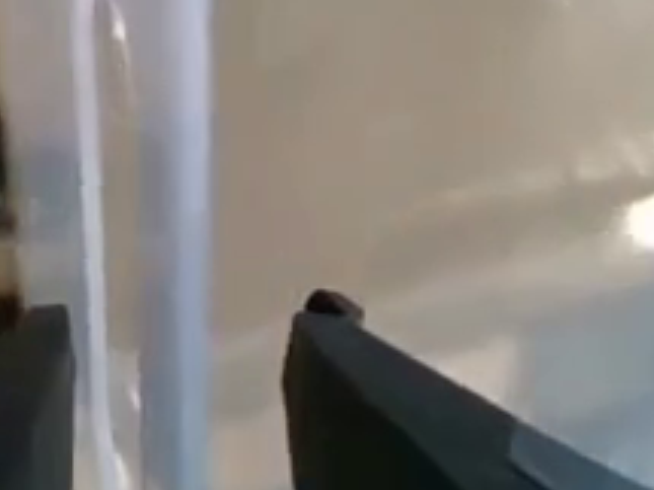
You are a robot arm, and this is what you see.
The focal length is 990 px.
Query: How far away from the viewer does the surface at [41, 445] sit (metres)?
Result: 0.074
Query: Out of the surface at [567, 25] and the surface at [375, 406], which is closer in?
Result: surface at [375, 406]
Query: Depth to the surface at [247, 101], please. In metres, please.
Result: 0.337
